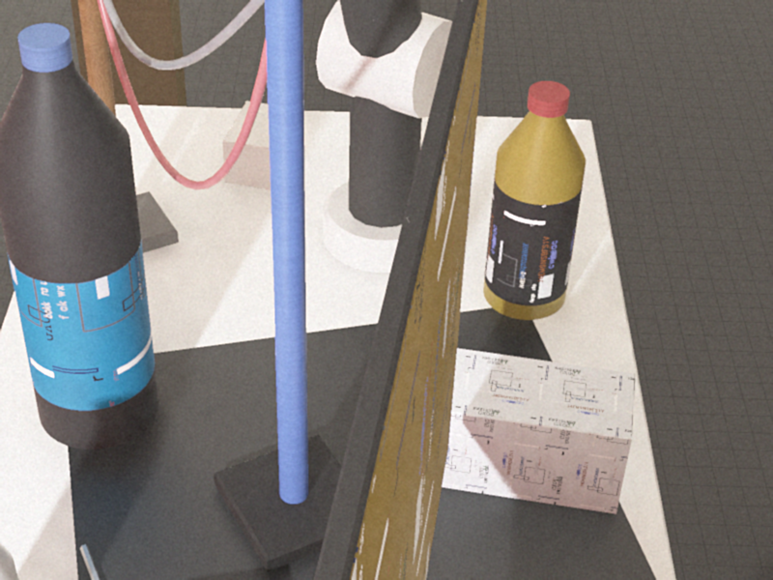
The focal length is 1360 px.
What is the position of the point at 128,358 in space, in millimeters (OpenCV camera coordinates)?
(-178, 47, 940)

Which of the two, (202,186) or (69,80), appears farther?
(202,186)

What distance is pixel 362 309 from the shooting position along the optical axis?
1.10 meters

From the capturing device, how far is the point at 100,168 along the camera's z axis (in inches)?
32.96

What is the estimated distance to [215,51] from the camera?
2.59 metres

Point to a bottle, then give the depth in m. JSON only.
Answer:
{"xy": [534, 209], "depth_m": 1.029}

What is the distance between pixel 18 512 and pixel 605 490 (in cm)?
40.2

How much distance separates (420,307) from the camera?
1.572 feet

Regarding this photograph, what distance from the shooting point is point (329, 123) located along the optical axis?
51.66 inches

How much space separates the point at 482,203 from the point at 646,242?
1011mm

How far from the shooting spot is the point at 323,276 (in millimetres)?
1135

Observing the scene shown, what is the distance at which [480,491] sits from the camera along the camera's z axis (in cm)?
95.5

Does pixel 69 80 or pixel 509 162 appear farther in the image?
pixel 509 162

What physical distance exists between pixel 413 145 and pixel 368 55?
0.10 m

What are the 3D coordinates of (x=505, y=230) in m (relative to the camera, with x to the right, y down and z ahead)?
(0.092, -0.046, 1.054)

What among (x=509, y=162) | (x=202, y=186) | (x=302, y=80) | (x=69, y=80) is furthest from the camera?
(x=509, y=162)

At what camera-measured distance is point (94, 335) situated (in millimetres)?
910

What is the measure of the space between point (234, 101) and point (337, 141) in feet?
3.95
